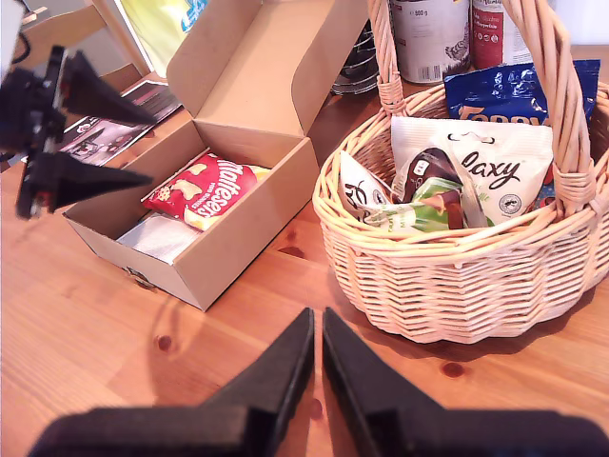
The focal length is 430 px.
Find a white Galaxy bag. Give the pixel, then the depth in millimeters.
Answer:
(485,167), 315 millimeters

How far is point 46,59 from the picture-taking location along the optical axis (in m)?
0.839

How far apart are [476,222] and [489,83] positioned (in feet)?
0.353

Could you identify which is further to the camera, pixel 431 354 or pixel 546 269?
pixel 431 354

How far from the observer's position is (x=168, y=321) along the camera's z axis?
0.413 metres

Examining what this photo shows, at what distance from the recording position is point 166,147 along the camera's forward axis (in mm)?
553

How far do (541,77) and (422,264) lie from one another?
109 millimetres

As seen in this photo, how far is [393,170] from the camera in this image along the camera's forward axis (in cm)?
37.7

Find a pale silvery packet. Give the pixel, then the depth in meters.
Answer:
(166, 239), 0.499 meters

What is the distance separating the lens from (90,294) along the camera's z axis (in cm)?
47.2

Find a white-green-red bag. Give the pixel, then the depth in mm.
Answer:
[409, 204], 294 mm

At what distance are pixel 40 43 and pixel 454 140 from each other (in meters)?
0.857

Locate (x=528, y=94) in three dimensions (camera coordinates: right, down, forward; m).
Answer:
(0.157, -0.098, 0.312)

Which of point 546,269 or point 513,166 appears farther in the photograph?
point 513,166

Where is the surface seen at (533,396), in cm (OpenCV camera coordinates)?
(14.5, 10.8, 28.1)

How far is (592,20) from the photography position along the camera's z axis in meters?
0.559

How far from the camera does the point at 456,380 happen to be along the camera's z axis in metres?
0.301

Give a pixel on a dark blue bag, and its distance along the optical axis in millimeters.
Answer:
[504,90], 319 millimeters

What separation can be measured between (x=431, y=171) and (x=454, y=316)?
104 millimetres

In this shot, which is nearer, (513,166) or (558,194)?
(558,194)

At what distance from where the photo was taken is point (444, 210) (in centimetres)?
28.4
